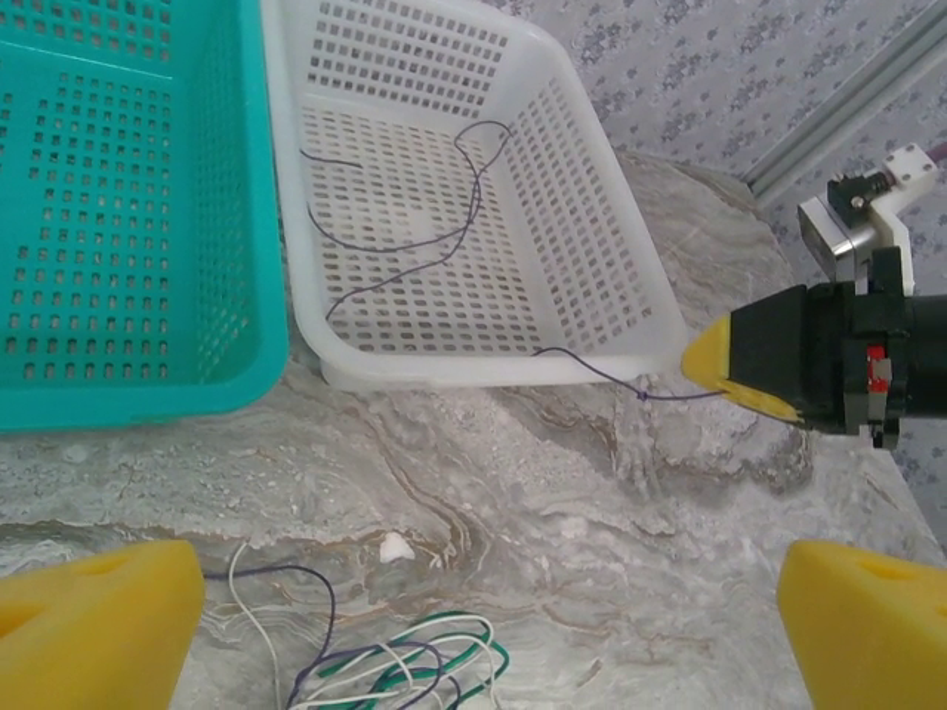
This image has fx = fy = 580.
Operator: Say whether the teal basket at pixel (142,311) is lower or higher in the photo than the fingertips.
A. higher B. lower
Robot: A. higher
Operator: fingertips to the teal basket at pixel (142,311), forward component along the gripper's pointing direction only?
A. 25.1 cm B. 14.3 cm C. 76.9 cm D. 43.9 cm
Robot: A. 25.1 cm
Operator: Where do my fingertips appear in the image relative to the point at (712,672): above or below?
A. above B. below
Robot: A. above
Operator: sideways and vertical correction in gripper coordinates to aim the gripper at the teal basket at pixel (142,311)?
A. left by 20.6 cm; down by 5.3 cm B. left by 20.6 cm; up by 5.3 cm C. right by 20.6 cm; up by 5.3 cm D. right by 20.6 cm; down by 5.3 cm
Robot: A. left by 20.6 cm; down by 5.3 cm
